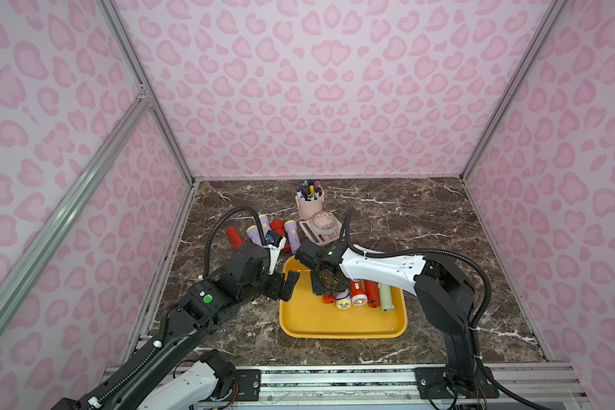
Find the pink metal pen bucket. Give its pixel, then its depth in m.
(308, 210), 1.074 m
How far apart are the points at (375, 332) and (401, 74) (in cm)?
80.4
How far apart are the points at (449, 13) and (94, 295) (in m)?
1.23
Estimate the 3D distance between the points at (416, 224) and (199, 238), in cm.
80.3
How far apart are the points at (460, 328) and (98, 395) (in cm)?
56.2
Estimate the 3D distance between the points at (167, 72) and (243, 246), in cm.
69.6
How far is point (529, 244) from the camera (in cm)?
92.8
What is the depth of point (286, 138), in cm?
111.8
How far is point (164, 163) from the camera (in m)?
1.10
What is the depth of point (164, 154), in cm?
109.0
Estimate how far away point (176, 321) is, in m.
0.47
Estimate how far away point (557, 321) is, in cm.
81.9
